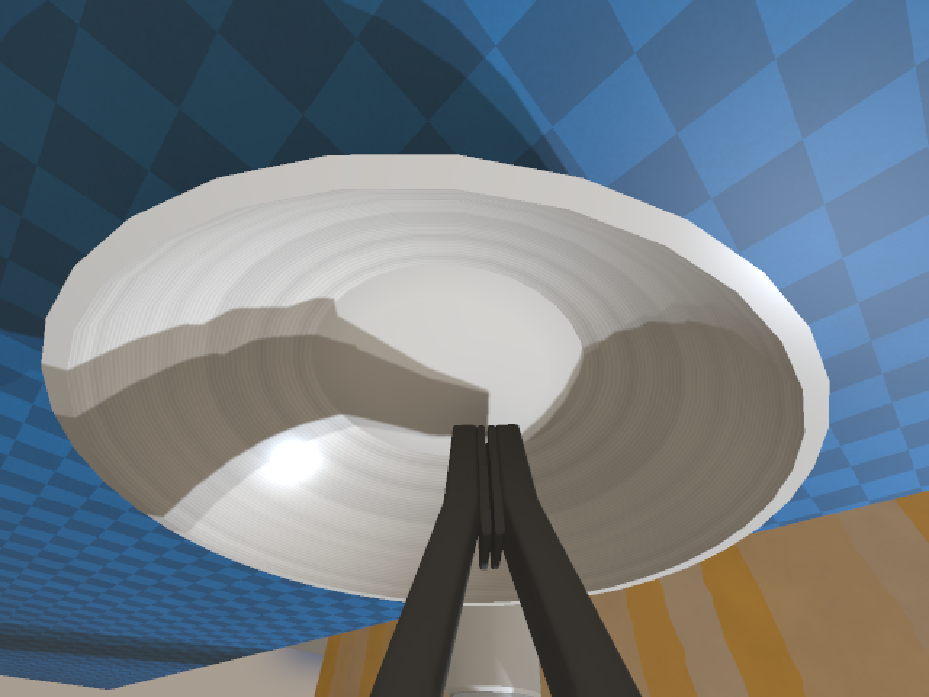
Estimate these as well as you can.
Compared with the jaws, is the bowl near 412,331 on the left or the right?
Left
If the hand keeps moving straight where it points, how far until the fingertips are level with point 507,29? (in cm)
1.4 centimetres
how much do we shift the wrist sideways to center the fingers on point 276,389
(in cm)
Left by 5.3 centimetres
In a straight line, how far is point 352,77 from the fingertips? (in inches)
3.4 inches
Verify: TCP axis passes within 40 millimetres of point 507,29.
Nope
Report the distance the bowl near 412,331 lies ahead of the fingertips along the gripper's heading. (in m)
0.010 metres
